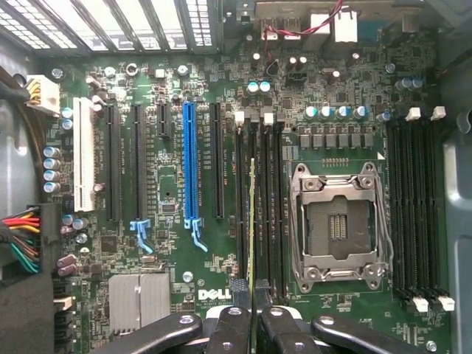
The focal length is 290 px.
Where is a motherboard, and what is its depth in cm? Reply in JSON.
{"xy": [158, 136], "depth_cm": 23.1}
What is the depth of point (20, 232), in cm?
19.2
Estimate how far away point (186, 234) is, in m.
0.231
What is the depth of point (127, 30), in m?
0.200
